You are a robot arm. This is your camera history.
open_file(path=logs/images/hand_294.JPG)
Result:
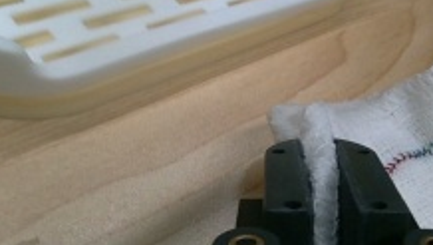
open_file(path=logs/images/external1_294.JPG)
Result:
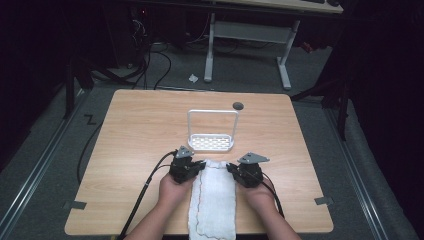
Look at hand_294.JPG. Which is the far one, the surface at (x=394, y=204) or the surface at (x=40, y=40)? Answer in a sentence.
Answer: The surface at (x=40, y=40) is deeper.
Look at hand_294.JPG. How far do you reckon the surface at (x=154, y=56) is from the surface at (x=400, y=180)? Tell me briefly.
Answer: Around 8.2 cm.
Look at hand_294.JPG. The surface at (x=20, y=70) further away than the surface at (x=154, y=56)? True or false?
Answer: False.
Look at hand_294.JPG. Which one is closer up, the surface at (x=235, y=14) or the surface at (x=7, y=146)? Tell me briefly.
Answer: Closer: the surface at (x=7, y=146)
